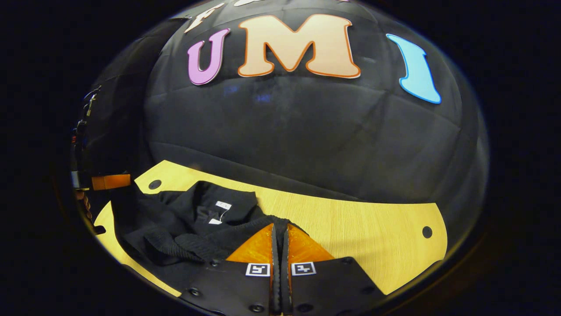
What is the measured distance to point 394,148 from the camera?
0.317 meters

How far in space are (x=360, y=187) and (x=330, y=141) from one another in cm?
19.7

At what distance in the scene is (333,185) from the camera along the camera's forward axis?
17.56 inches

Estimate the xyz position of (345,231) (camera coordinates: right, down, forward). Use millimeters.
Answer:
(135, 135, 245)

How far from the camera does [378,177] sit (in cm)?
37.9

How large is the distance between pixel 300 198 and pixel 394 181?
329mm

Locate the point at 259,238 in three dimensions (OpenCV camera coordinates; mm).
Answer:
(-15, 62, 107)

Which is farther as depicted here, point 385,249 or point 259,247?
point 385,249

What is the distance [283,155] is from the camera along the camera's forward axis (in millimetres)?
456

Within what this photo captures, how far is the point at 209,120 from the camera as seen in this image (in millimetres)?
478

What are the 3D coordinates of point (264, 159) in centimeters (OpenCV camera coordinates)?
(-4.8, -4.7, 48.9)

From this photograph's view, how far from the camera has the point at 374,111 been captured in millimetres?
292

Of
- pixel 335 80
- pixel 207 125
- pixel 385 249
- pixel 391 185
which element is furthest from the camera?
pixel 207 125

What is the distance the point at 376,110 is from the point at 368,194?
300mm

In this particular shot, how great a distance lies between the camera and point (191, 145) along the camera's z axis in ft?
1.867

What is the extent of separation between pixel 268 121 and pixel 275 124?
2.5 centimetres

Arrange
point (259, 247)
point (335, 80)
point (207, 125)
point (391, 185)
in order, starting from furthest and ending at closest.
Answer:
point (207, 125) → point (391, 185) → point (335, 80) → point (259, 247)

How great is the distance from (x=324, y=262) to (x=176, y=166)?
0.564m

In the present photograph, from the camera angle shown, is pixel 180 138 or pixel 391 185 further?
pixel 180 138

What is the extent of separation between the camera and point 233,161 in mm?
537

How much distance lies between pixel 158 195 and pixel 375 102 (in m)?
0.636

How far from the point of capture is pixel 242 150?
0.498 metres

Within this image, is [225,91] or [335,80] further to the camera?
[225,91]
